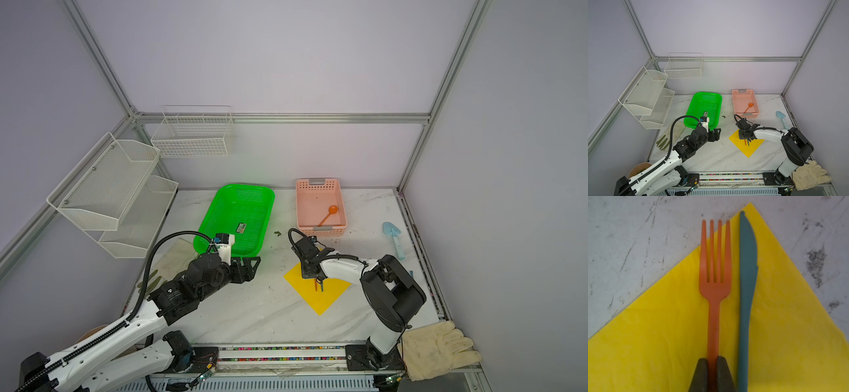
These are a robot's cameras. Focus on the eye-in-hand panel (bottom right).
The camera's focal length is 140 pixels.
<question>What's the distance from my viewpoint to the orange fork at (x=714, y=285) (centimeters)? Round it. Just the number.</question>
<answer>10</answer>
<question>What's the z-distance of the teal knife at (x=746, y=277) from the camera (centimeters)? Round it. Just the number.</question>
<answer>10</answer>
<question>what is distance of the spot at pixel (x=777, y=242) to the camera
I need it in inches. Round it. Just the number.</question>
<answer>4</answer>
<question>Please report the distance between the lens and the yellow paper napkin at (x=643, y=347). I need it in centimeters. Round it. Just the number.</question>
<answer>10</answer>
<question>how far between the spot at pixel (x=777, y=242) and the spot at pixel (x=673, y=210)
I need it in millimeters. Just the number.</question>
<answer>80</answer>
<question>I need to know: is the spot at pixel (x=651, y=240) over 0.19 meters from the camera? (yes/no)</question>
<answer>No.</answer>
